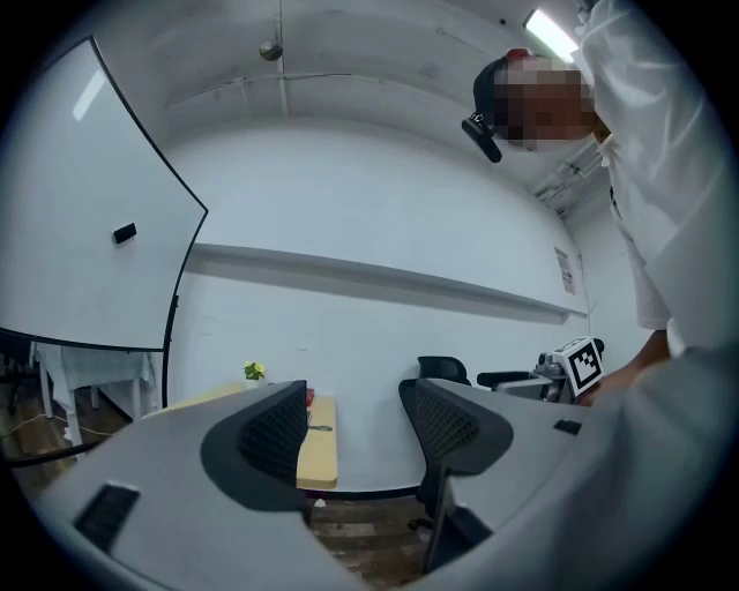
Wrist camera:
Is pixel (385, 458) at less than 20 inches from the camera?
No.
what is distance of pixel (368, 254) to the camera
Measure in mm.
943
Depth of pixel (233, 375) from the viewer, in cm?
81.0
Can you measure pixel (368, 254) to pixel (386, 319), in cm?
39.3
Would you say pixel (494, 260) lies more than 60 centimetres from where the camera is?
Yes.
